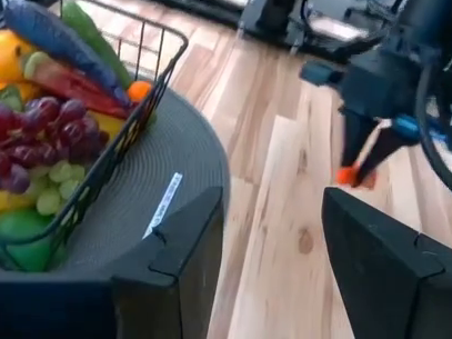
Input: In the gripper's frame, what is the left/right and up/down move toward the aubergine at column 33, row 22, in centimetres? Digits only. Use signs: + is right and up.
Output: [-22.8, +4.6]
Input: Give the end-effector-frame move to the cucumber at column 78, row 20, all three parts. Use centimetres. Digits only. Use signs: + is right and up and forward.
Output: [-19.5, +4.7, +31.4]
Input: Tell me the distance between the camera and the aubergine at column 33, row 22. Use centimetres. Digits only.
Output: 36.2
